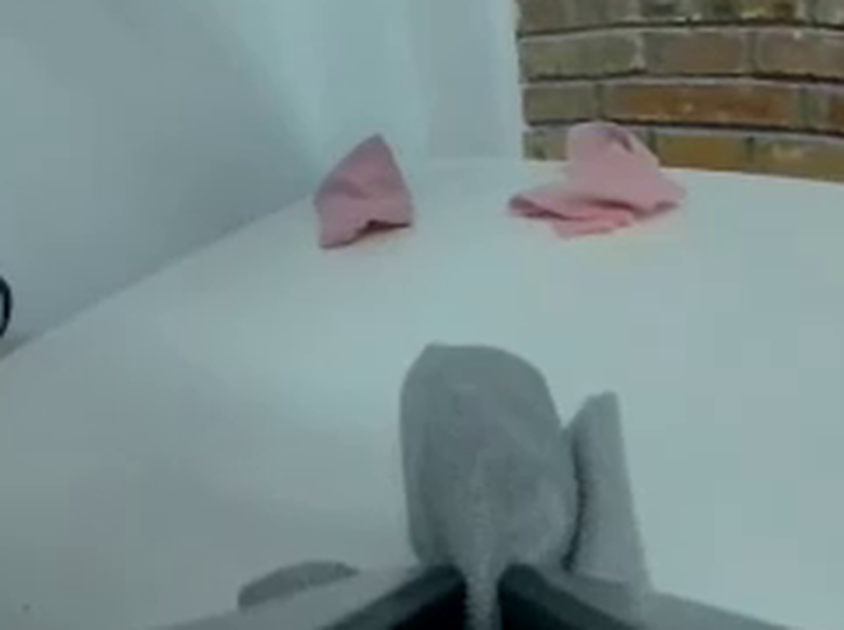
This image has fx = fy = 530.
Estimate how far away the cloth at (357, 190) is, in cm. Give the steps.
Real span ~ 6.7 cm
Edges: (315, 203), (399, 178)
Span in pixels = sqrt((399 - 315)**2 + (203 - 178)**2) = 88 px
Distance from the camera = focal length * real span / span in pixels = 530 * 6.7 / 88 = 40.4 cm
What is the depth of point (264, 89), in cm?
51.5
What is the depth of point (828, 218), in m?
0.313
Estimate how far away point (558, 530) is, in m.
0.114
